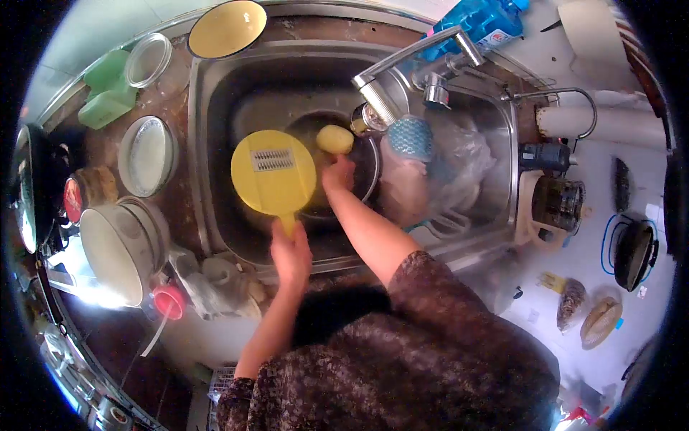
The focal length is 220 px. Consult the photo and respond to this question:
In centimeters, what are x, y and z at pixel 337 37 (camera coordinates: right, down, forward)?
(-1.3, -31.1, 32.4)

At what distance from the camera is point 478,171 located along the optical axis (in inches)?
18.30

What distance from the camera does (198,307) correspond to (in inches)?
11.58

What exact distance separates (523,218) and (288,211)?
2.107 feet

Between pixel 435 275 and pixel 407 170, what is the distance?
227 millimetres

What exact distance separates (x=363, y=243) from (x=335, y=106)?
307 mm

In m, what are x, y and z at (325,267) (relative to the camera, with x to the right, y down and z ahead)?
(-0.037, 0.116, 0.398)

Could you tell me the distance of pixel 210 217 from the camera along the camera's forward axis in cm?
32.2

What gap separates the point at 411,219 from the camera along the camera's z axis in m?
0.43

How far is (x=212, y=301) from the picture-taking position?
11.59 inches

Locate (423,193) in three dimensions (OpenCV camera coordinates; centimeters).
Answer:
(15.9, -2.3, 42.4)

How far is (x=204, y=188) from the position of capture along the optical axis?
0.31 metres

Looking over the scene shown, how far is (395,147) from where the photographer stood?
1.372 ft

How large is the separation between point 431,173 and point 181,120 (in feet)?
1.76

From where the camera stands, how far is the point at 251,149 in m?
0.36

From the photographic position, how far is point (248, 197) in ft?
1.09
